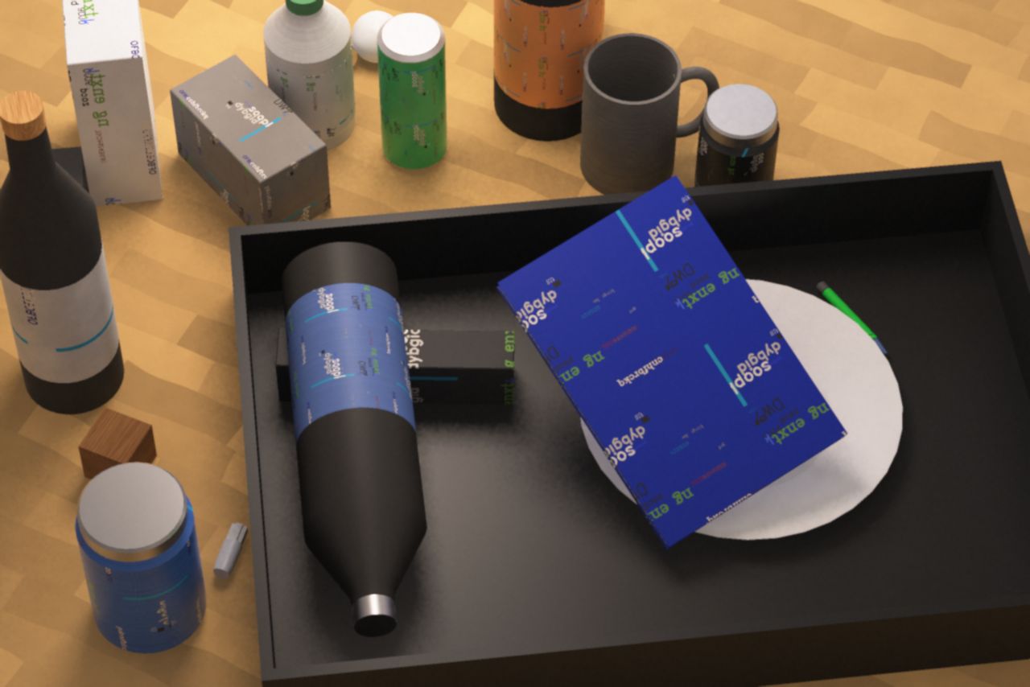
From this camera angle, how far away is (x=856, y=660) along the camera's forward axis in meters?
1.920

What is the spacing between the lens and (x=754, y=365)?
6.577 feet

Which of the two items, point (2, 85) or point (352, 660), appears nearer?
point (352, 660)

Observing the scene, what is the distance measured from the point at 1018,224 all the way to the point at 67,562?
0.758 meters

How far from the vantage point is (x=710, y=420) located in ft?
6.540

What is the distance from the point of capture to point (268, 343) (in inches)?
83.10

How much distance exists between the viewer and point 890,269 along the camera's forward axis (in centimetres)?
215.9

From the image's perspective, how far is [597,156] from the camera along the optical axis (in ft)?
7.150

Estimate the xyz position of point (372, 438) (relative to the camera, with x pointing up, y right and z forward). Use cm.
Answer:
(-6.7, -10.1, 195.1)

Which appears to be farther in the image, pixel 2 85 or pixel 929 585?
pixel 2 85

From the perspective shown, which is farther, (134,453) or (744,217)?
(744,217)

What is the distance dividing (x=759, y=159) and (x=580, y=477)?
30.0 centimetres

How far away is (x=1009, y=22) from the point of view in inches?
91.71

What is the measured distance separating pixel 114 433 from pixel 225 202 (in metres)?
0.265

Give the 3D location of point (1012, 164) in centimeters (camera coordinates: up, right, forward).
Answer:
(14.5, 40.4, 223.2)

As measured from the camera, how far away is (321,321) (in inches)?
79.42

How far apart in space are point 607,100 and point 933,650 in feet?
1.643
